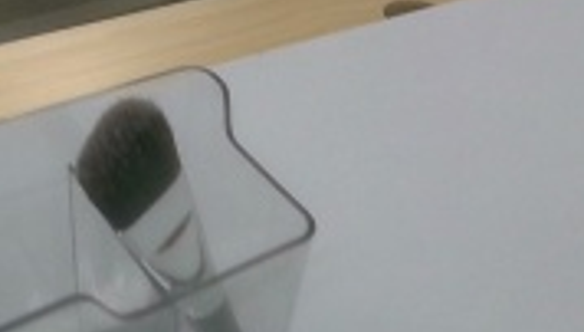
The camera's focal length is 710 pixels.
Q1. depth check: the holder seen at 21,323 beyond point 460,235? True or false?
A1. False.

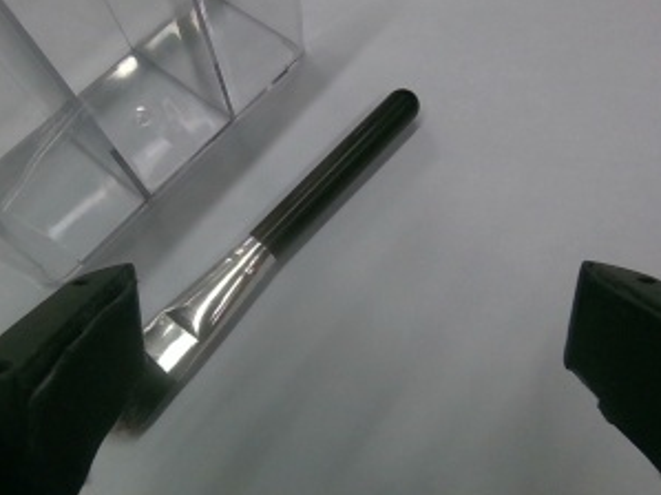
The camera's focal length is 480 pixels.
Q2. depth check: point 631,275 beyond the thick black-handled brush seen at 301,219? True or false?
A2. False.

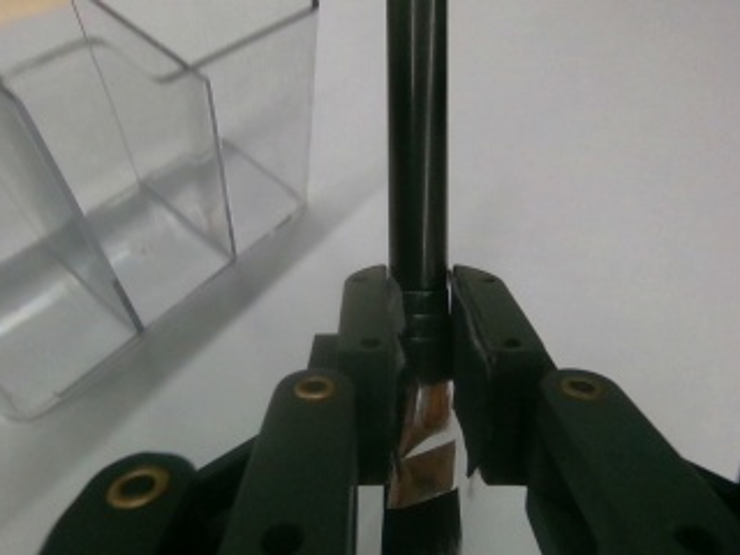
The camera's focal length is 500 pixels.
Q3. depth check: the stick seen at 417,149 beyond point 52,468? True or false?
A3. False.

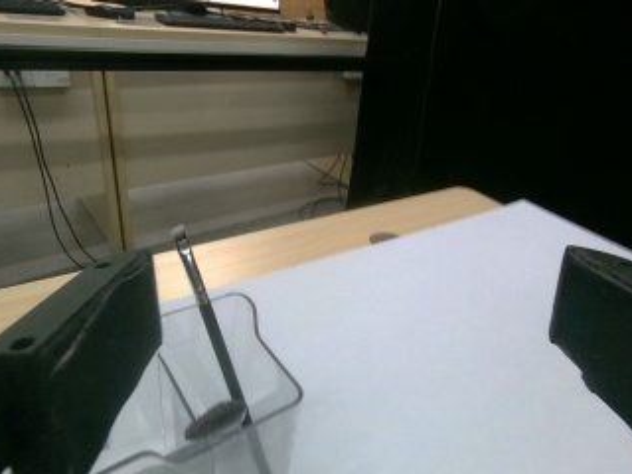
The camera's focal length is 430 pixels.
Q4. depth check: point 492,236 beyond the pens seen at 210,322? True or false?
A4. True.

